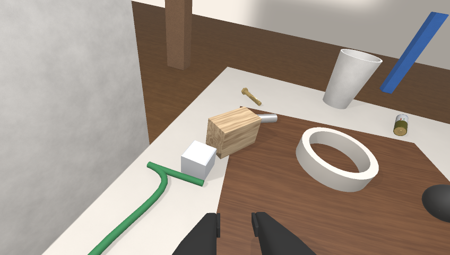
Question: hand lined up w/ pixel x=314, y=234 to within 4.8 cm?
Answer: Nope.

Question: How far are the tips of the gripper jaws from the block near x=232, y=130? Report lengths in centimeters. Number only.
Answer: 11.2

Question: which direction should the robot hand go, and how much, to face the cup near x=349, y=77 straight on
Report lengths in centimeters.
Answer: right: 22.8; up: 10.5

Question: how much sideways and how much vertical for the gripper to target the cube near x=198, y=160
Report lengths in centimeters.
Answer: left: 3.3; up: 1.1

Question: Relative to the claw's center line in the wrist camera, how far up or down is the battery near x=268, y=118? Report lengths in centimeters.
Answer: up: 3.7

Question: How far laterally do the gripper fingers have to travel to be aligned with the battery near x=400, y=125? Report lengths in centimeters.
Answer: right: 31.2

Question: my fingertips and the bolt near x=251, y=96, less than 12 cm apart?
Answer: Nope.

